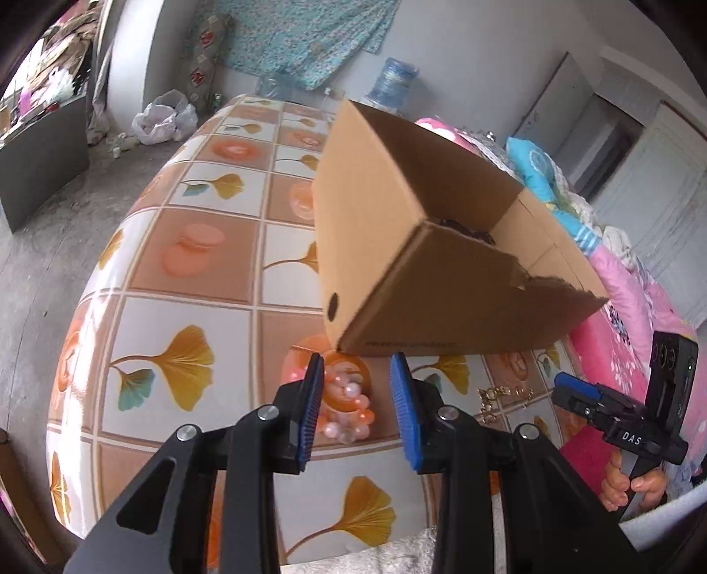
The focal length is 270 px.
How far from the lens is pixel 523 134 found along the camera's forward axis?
190.1 cm

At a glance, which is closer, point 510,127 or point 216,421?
point 216,421

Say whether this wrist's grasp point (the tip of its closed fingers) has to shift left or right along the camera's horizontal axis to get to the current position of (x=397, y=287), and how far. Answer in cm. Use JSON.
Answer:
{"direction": "right", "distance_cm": 2.0}

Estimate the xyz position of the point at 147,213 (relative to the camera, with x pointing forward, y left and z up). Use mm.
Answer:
(183, 185, 75)

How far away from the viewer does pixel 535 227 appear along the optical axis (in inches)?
12.46

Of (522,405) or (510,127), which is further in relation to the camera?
(510,127)

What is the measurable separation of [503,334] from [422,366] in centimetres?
7.4

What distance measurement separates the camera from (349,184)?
0.173m

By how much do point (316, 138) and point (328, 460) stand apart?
17.86 inches

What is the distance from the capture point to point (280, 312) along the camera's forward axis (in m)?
0.183

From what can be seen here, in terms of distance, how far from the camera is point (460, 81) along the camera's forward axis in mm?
1527

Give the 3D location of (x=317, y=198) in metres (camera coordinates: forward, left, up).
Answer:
(0.256, 0.036, 0.099)

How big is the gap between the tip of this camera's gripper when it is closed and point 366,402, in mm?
45

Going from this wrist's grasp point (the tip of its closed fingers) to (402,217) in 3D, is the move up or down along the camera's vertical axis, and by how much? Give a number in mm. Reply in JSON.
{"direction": "up", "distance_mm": 68}

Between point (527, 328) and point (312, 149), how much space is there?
37.4cm

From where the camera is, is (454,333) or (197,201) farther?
(197,201)

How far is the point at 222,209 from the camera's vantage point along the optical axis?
21.9cm

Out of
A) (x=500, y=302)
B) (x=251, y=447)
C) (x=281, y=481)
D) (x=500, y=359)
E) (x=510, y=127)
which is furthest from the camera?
(x=510, y=127)

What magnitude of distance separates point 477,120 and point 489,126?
0.162 metres

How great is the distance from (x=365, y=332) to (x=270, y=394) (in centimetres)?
6.7

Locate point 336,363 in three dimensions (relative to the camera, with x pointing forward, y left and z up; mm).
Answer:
(176, 12, -43)

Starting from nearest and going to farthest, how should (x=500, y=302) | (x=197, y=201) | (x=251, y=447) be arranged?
1. (x=251, y=447)
2. (x=500, y=302)
3. (x=197, y=201)

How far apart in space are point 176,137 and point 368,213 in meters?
1.571

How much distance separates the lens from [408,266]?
113mm

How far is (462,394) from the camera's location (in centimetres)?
19.8

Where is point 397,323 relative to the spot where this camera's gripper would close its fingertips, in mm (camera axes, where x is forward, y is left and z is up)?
(22, -25, 20)

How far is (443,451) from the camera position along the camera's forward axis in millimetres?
63
